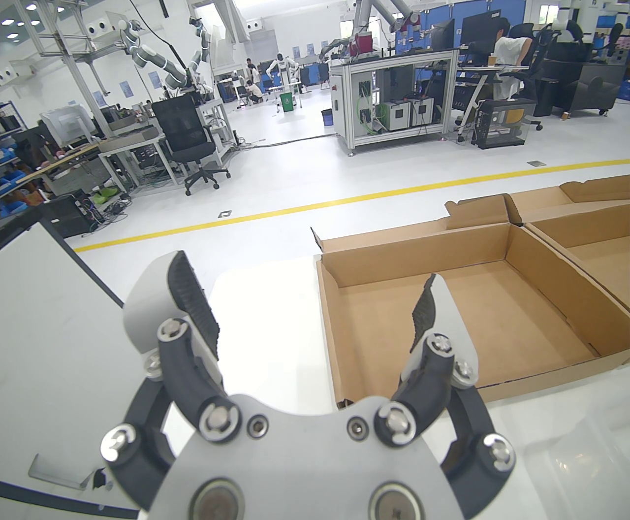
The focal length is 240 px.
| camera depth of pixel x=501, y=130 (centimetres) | 249 |
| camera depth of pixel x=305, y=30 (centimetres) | 494 |
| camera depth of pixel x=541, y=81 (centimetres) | 268 |
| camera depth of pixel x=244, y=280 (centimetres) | 47 |
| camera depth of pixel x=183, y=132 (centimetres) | 267 |
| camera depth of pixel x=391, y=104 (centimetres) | 257 |
